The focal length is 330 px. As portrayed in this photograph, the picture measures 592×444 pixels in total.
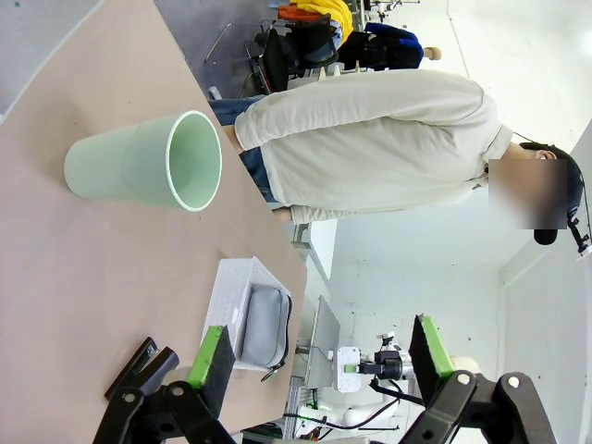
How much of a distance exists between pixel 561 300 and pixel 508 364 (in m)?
1.278

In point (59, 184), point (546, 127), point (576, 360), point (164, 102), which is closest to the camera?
point (59, 184)

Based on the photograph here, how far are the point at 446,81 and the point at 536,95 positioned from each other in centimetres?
323.3

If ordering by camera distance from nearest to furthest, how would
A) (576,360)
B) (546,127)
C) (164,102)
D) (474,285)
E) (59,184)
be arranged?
(59,184) → (164,102) → (576,360) → (546,127) → (474,285)

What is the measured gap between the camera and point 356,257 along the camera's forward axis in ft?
13.490

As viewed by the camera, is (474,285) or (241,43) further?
(474,285)

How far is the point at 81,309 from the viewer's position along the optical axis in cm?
32.5

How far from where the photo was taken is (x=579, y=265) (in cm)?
184.6

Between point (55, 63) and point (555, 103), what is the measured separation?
13.153ft

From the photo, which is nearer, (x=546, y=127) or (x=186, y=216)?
(x=186, y=216)

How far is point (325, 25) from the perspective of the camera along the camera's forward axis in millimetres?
2030

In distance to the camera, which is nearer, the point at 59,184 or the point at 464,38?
the point at 59,184

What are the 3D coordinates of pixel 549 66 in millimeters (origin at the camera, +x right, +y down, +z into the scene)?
(2861, -1989, 2740)

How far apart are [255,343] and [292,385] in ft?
5.266

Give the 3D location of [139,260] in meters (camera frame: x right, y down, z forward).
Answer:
(-0.226, 0.031, 0.425)

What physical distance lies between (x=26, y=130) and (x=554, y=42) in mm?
4853

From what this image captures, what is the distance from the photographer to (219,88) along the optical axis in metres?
2.077

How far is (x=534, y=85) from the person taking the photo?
2.770 meters

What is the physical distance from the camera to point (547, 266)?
7.780 feet

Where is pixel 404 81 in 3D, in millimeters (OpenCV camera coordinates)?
(222, -340, 651)

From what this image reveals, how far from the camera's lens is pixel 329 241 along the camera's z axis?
72.57 inches

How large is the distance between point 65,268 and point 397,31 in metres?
3.197

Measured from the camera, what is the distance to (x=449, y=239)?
3321 millimetres
